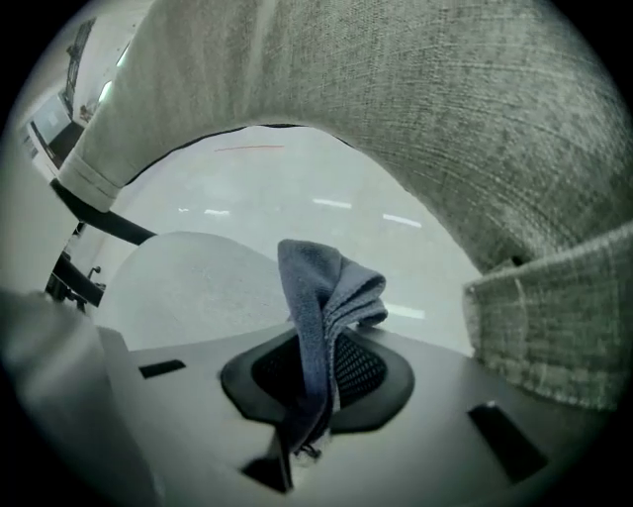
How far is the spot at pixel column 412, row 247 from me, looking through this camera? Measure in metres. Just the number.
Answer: 0.744
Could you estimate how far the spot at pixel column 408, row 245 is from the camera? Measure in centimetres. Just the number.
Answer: 74.8
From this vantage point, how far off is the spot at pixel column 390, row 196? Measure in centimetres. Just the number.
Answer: 85.3
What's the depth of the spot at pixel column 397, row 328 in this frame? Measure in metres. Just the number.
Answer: 0.604
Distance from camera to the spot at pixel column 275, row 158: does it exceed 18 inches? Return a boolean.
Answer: True
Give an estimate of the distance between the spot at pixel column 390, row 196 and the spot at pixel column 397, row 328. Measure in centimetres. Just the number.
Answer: 74.8
